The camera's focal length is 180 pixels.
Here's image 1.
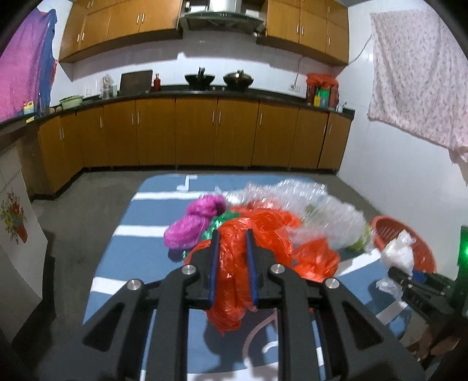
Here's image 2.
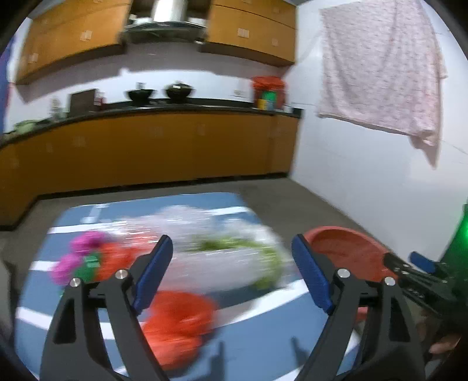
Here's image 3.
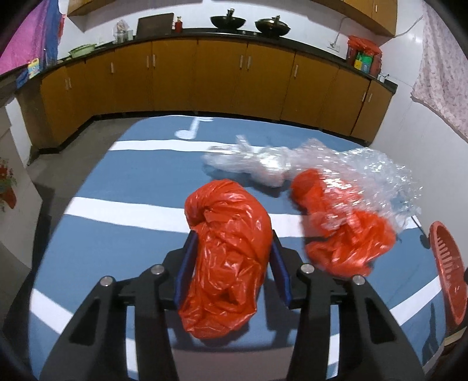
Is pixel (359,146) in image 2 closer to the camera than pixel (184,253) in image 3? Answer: No.
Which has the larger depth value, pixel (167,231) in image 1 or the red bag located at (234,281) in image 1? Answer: Pixel (167,231) in image 1.
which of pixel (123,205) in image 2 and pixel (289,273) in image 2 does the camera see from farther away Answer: Pixel (123,205) in image 2.
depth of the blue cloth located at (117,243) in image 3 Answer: Roughly 139 millimeters.
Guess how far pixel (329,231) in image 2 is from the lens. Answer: Roughly 413 millimeters.
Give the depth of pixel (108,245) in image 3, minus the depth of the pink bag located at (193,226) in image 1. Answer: -138 millimeters.
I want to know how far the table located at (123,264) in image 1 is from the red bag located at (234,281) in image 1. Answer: Roughly 232 millimeters.
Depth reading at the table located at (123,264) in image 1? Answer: Roughly 235 millimeters.
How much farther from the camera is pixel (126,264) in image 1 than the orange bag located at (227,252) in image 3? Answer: 146 millimeters.
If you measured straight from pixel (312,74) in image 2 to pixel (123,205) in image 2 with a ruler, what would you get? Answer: Roughly 2105 millimeters.
